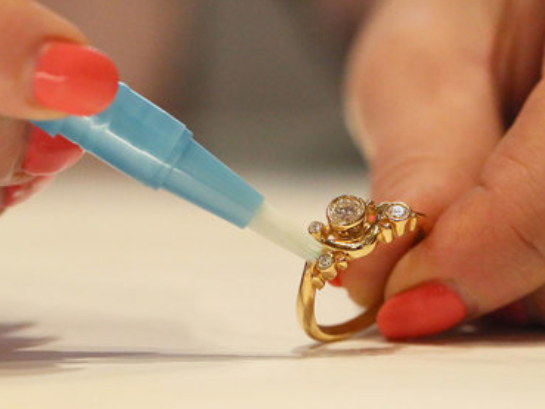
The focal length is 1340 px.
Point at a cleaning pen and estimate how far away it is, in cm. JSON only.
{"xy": [176, 166], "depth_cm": 18.6}
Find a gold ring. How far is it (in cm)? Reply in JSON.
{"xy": [346, 248], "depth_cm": 20.5}
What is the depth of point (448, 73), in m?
0.26
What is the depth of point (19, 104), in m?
0.17
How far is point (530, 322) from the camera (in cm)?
22.3
